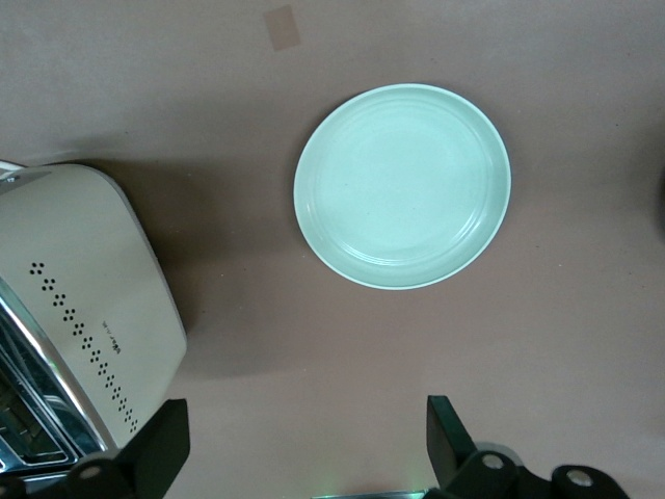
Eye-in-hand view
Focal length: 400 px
What does the pale mint-green plate measure across, in inches? Digits only.
7.8
What depth does the camera see the pale mint-green plate at, in inches? Digits only.
15.2
Estimate depth: the toaster. I need it in inches. Digits only.
12.1
